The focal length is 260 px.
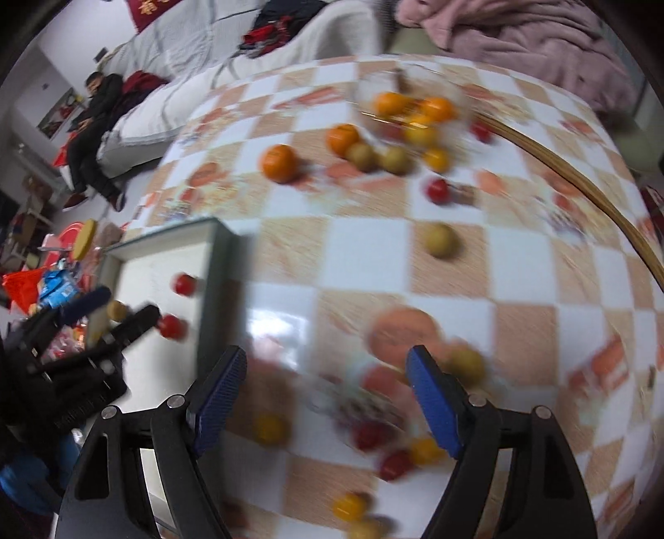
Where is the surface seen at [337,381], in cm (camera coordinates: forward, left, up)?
(16.7, -0.8, -6.8)

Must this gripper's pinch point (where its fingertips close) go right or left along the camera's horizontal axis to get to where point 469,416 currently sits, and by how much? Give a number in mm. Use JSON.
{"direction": "right", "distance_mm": 45}

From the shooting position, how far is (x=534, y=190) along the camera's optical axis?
0.569 feet

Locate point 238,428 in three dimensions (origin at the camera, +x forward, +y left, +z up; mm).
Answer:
(169, 69, -114)

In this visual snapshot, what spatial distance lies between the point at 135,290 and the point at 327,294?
0.233m

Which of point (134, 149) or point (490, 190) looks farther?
point (134, 149)

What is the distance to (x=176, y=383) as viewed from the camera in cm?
18.9

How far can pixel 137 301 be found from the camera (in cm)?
23.4

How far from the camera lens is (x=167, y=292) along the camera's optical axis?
0.742 feet

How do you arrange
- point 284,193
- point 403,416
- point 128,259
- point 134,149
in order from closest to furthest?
point 403,416 < point 284,193 < point 128,259 < point 134,149

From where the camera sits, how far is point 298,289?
0.646 feet

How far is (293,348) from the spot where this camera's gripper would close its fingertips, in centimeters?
5.9

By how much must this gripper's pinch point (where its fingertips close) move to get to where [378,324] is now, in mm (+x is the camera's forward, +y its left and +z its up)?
(44, -36, 8)

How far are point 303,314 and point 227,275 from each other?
0.079 m

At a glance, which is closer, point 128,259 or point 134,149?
point 128,259

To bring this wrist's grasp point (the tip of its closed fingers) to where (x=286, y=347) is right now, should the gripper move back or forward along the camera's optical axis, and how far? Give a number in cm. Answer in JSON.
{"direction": "forward", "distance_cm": 5.4}

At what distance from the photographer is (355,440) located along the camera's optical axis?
13.8cm

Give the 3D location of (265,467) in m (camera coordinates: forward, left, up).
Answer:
(0.154, 0.046, -0.141)

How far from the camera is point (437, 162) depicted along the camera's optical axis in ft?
0.631

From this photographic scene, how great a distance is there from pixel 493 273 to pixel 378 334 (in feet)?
0.330

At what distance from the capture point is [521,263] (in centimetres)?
15.9

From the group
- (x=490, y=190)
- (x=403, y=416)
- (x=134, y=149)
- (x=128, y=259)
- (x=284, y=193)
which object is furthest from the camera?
(x=134, y=149)

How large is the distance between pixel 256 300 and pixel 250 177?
143mm

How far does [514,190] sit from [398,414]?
219mm

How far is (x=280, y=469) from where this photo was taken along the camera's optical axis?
15.2 cm

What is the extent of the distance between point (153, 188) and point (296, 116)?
0.243 meters

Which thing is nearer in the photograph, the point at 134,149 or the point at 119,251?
the point at 119,251
